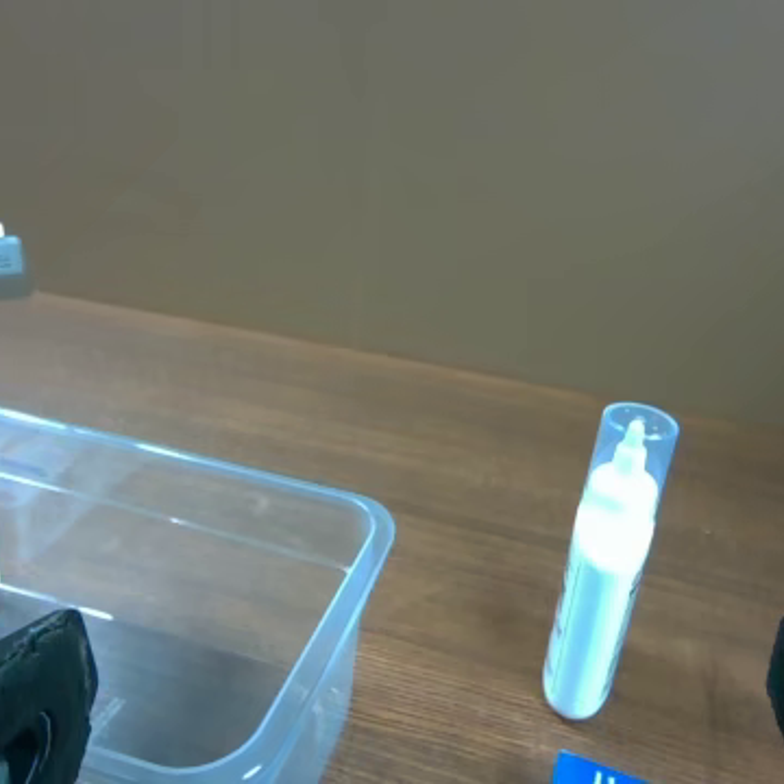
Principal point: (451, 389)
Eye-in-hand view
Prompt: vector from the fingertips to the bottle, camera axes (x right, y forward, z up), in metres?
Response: (0.070, 0.173, 0.012)

